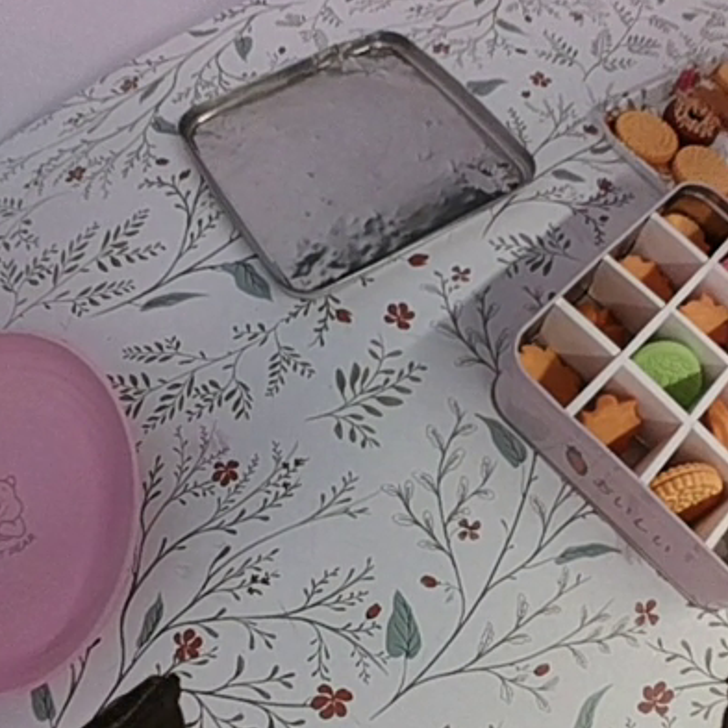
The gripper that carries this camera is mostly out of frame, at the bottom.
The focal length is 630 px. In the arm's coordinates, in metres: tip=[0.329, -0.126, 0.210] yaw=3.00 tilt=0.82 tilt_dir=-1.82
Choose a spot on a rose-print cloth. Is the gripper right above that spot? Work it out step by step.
Rose-print cloth: at (423, 654)
Where the gripper would land: (406, 664)
Gap right in the image ≈ 0.008 m
Gap up in the image ≈ 0.004 m
Image right, in the arm's axes = (cos(yaw), sin(yaw)) = (cos(3.00), sin(3.00)) = (-0.990, 0.141)
Image up, in the arm's axes = (-sin(yaw), cos(yaw)) = (-0.141, -0.990)
Move = gap right × image right + gap up × image up = 0.008 × (-0.990, 0.141) + 0.004 × (-0.141, -0.990) = (-0.008, -0.003) m
New position = tip + move = (0.329, -0.126) + (-0.008, -0.003) = (0.321, -0.129) m
Length of the move = √((-0.008)² + (-0.003)²) = 0.009 m
Lined up (within 0.02 m)? 0.009 < 0.02, so yes
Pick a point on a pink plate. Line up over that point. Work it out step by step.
Pink plate: at (2, 482)
Where the gripper would land: (406, 664)
Gap right in the image ≈ -0.227 m
Gap up in the image ≈ 0.076 m
Image right, in the arm's axes = (cos(yaw), sin(yaw)) = (cos(3.00), sin(3.00)) = (-0.990, 0.141)
Image up, in the arm's axes = (-sin(yaw), cos(yaw)) = (-0.141, -0.990)
Move = gap right × image right + gap up × image up = -0.227 × (-0.990, 0.141) + 0.076 × (-0.141, -0.990) = (0.214, -0.107) m
New position = tip + move = (0.329, -0.126) + (0.214, -0.107) = (0.543, -0.233) m
Length of the move = √(0.214² + (-0.107)²) = 0.239 m
Lined up before moving (within 0.02 m)? 0.239 ≥ 0.02, so no
